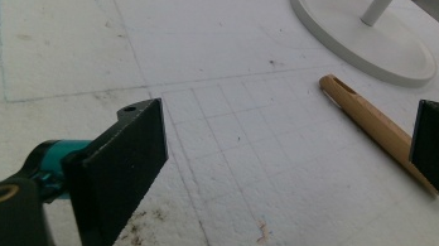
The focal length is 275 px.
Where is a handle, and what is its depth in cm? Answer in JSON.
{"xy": [372, 122], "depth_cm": 21.1}
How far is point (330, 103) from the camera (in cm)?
22.8
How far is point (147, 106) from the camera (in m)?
0.083
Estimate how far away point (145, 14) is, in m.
0.213
